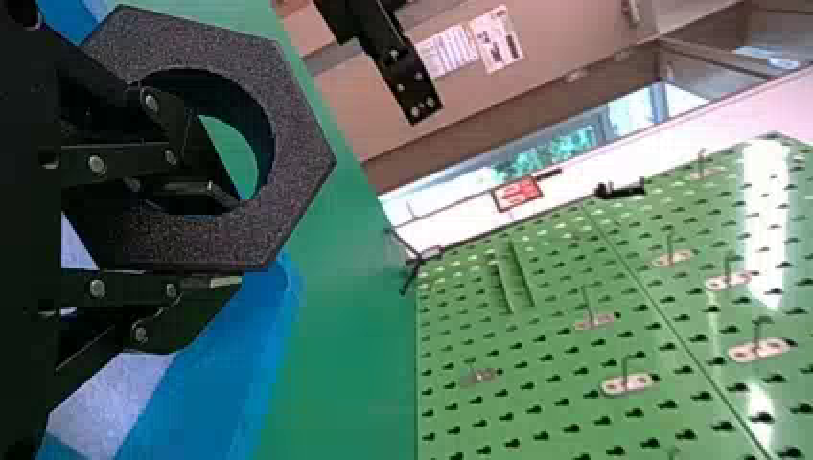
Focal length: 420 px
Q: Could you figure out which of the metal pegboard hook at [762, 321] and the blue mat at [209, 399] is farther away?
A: the metal pegboard hook
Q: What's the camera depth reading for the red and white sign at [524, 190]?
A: 1595 mm
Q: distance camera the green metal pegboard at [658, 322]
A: 752 mm
